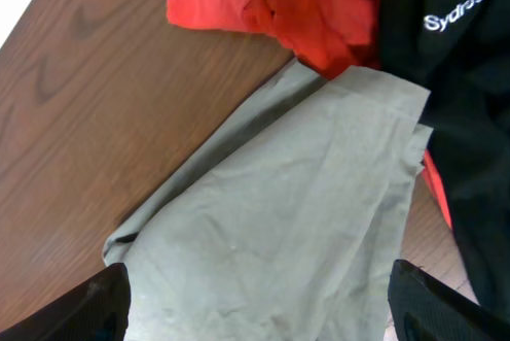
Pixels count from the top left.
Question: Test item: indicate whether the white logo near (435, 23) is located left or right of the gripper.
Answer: right

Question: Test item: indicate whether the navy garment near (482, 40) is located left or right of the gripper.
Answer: right

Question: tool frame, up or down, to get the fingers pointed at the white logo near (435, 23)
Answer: up

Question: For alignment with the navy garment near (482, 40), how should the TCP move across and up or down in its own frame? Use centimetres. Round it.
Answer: 13 centimetres to the right and 6 centimetres up

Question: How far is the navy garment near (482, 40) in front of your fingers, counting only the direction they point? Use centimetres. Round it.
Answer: 14 centimetres

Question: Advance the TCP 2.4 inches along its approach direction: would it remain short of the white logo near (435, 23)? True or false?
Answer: true

